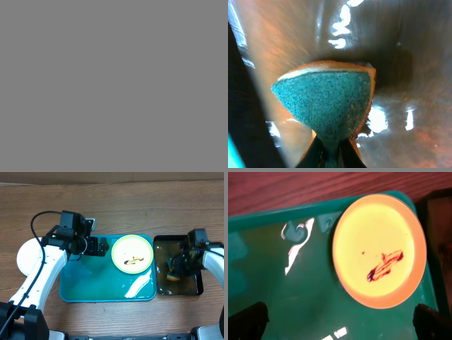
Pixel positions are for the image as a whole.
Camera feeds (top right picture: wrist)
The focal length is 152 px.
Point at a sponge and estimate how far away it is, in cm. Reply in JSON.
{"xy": [328, 102], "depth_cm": 7.1}
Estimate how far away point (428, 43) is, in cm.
9.2
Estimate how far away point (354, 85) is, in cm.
7.1
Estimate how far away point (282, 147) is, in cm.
15.3
